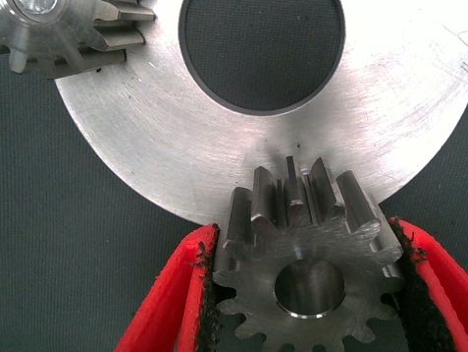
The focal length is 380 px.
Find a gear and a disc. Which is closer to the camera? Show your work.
Gear: pixel (308, 254), depth ≈ 7.7 cm
Disc: pixel (392, 99), depth ≈ 12.2 cm
Comparison: 7.7 < 12.2
Answer: gear
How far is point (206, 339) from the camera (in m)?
0.07
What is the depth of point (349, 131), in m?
0.12
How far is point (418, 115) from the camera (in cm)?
12.4
